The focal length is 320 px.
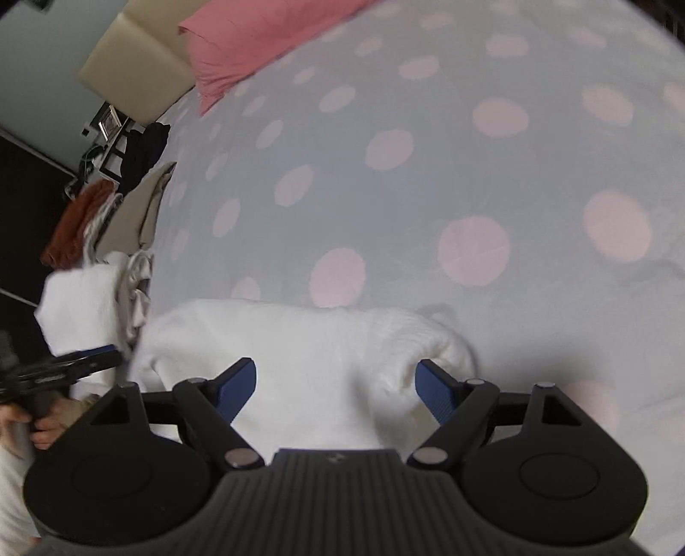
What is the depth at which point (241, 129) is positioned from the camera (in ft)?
2.109

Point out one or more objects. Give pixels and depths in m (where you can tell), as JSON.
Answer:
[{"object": "pink pillow", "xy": [256, 38], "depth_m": 0.721}, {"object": "white garment", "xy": [299, 355]}, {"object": "dotted bedspread", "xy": [428, 180], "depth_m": 0.340}]

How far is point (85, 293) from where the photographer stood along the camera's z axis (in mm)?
507

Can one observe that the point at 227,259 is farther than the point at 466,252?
Yes

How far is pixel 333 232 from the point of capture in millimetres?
384

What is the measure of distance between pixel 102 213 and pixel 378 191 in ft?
3.053

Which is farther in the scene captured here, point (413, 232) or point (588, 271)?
point (413, 232)

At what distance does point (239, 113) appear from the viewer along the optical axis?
27.06 inches

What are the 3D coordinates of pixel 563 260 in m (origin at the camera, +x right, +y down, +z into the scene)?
(0.204, -0.023, 0.235)

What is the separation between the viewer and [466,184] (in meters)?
0.312

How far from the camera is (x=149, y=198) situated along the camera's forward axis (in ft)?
2.445

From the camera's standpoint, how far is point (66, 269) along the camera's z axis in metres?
0.702

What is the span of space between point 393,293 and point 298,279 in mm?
127

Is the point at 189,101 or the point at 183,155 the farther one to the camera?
the point at 189,101

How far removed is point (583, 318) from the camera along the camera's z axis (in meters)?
0.210

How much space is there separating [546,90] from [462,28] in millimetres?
251

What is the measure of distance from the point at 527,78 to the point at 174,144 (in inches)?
39.99

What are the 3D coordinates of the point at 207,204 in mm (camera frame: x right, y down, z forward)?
(-258, -163, 589)
